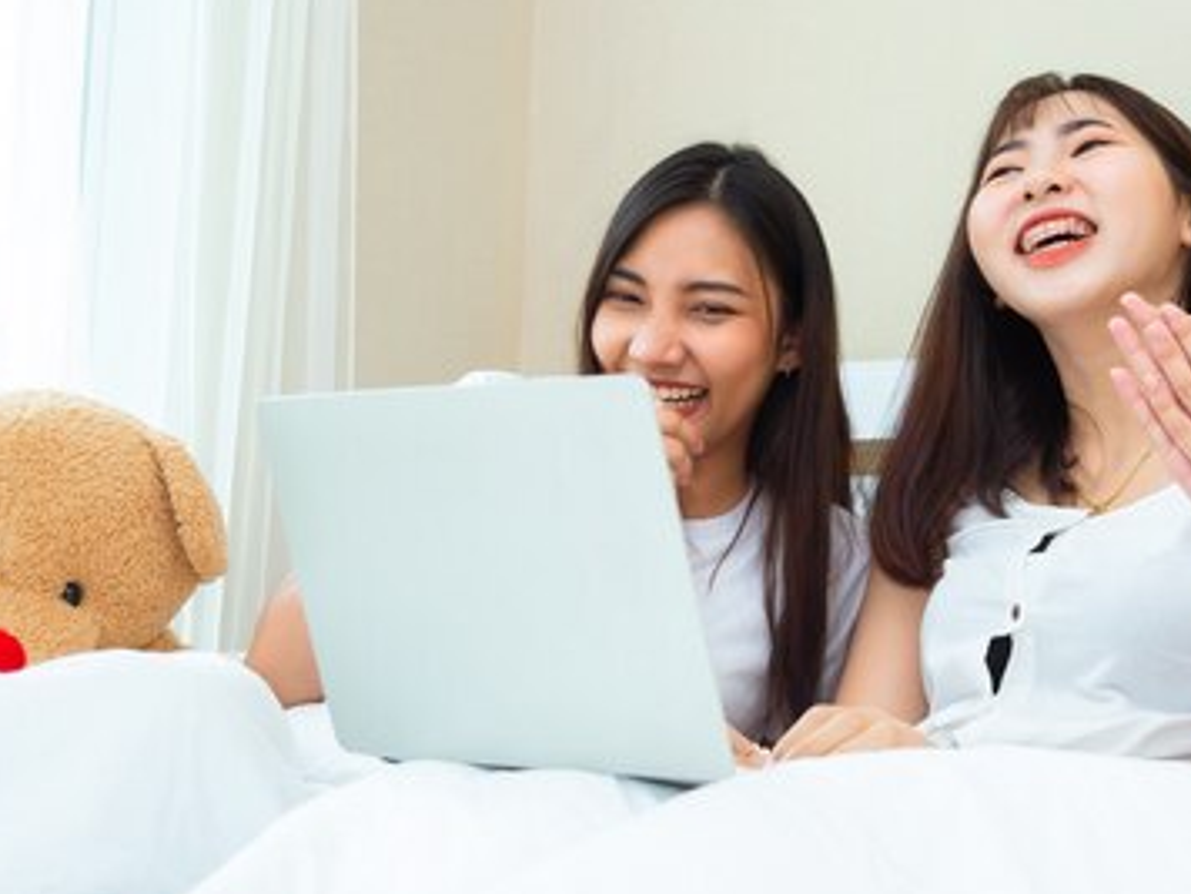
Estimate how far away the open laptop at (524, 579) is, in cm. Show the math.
Edges: (267, 402), (730, 771)
Physical span ≈ 38.1 cm
Span in pixels = √((730 − 267)² + (771 − 402)²) = 592 px
Focal length ≈ 1810 px
Distance = focal length × physical span / span in pixels = 1810 × 38.1 / 592 = 116.5 cm
